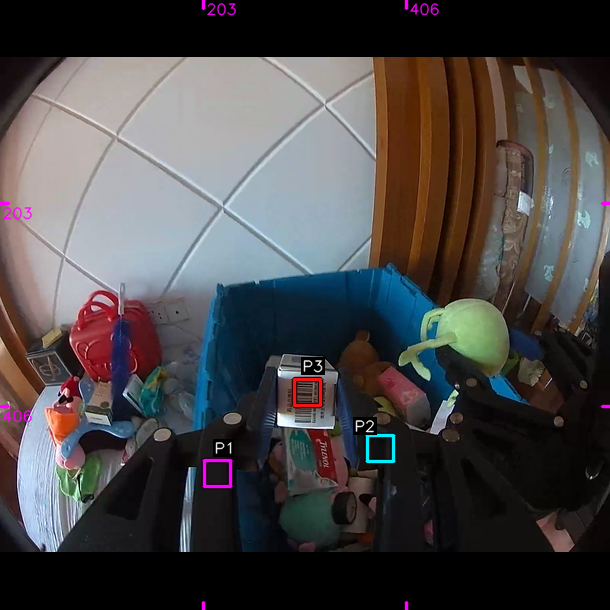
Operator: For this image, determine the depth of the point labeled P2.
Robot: 6.6 centimeters
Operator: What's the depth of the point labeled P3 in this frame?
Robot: 11.2 centimeters
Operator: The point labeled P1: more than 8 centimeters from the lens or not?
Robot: no
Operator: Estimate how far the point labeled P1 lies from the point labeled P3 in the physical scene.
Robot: 6.7 centimeters
